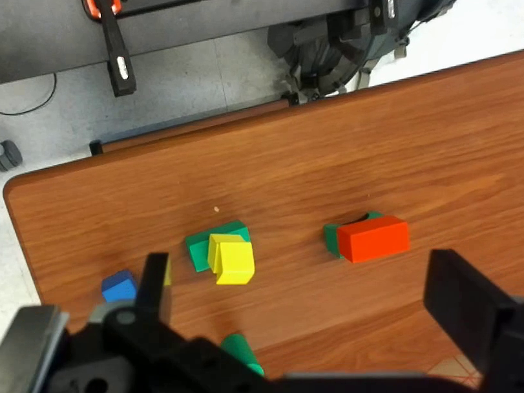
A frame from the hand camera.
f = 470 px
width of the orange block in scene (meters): 0.04
